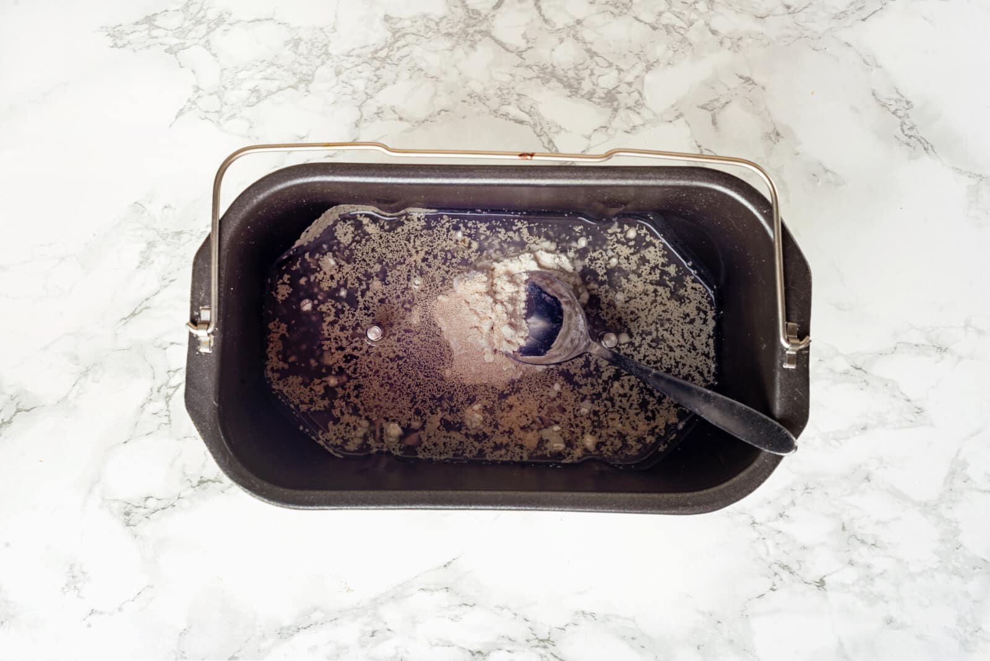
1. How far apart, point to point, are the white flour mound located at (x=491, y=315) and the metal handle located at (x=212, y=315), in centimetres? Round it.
11 cm.
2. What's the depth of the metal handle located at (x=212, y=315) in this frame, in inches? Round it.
11 in.
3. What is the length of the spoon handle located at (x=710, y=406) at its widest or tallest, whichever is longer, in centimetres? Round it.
8 cm.
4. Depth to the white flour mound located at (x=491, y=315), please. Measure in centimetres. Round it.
32 cm.
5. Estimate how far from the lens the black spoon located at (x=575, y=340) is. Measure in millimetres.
316 mm.
